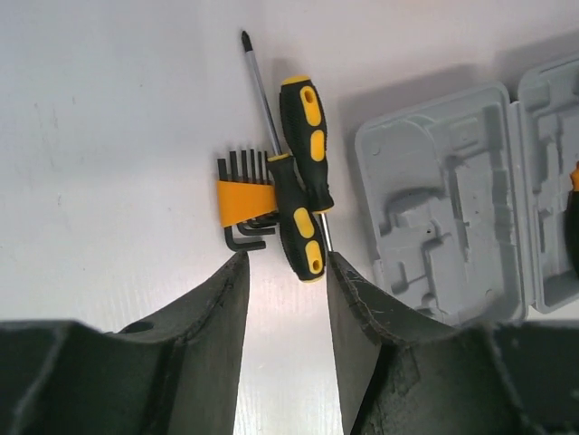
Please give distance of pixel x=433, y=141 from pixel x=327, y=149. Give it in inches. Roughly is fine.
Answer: 3in.
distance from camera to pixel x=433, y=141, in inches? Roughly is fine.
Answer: 10in.
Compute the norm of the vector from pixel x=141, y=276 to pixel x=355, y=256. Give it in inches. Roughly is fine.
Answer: 6in.
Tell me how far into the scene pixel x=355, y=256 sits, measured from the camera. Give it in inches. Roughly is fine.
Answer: 10in.
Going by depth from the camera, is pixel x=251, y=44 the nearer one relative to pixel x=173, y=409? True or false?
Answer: False.
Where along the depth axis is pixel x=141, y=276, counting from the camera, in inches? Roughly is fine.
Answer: 9in.
